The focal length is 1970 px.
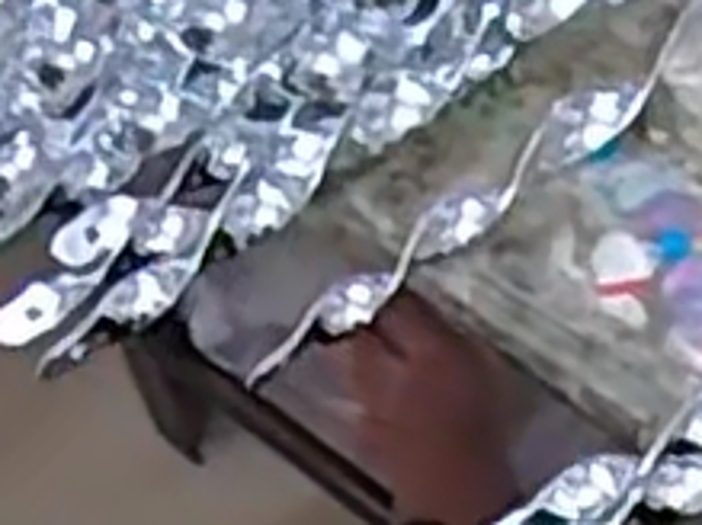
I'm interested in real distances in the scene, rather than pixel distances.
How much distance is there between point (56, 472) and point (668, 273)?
889 mm

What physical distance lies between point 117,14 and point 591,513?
173 millimetres

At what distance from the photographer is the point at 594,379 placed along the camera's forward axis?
44.4 cm

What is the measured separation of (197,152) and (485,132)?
71 millimetres

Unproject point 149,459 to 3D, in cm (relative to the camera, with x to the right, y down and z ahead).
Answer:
(-12.5, 12.3, 127.7)

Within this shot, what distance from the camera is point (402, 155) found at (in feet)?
1.60

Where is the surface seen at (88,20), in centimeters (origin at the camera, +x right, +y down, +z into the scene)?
(-6.2, -5.8, 48.2)

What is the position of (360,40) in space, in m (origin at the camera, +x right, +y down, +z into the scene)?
(0.002, -0.054, 0.478)

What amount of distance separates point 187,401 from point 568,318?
825 millimetres

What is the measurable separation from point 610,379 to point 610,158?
6.3cm

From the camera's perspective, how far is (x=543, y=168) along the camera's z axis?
47.4 cm

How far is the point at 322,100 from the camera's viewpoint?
0.48 meters

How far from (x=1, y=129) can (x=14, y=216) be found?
0.02 m

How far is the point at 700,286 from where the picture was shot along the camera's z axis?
0.45 meters

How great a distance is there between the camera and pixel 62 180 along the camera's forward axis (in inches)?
18.90

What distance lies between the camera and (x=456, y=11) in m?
0.49

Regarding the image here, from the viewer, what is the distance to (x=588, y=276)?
46.0 centimetres

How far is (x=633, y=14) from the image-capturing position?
1.666 feet
